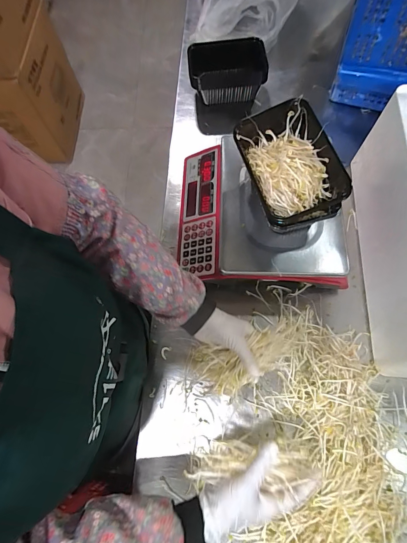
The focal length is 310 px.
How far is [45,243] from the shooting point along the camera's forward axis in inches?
10.60

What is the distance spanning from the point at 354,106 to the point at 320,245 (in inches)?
18.50

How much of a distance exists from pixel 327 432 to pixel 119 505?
1.113 feet

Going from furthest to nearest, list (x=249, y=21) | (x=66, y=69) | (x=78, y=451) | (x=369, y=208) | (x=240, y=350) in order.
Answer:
1. (x=66, y=69)
2. (x=249, y=21)
3. (x=369, y=208)
4. (x=240, y=350)
5. (x=78, y=451)

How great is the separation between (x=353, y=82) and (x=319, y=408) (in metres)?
0.711

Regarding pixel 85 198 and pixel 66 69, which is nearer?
pixel 85 198

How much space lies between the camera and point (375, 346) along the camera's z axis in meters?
0.563

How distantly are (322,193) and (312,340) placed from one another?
0.896 feet

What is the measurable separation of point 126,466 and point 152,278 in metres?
0.447

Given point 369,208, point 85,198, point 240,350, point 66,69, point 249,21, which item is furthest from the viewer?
point 66,69

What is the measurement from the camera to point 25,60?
1.284m

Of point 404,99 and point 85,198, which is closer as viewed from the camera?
point 85,198

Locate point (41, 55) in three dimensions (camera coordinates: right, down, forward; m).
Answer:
(-0.725, -0.963, 1.383)

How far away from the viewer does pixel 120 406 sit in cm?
45.0

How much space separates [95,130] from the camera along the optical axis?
180.1cm

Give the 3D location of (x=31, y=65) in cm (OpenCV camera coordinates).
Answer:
(-73.6, -88.0, 132.4)

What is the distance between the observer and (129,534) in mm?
337

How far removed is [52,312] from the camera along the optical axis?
280mm

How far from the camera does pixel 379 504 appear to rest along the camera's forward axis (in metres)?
0.463

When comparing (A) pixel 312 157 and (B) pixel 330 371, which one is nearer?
(A) pixel 312 157

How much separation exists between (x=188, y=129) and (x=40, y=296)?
0.651 meters

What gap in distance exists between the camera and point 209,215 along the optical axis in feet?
1.994

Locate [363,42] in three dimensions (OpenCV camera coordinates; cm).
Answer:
(33.4, -47.7, 64.6)
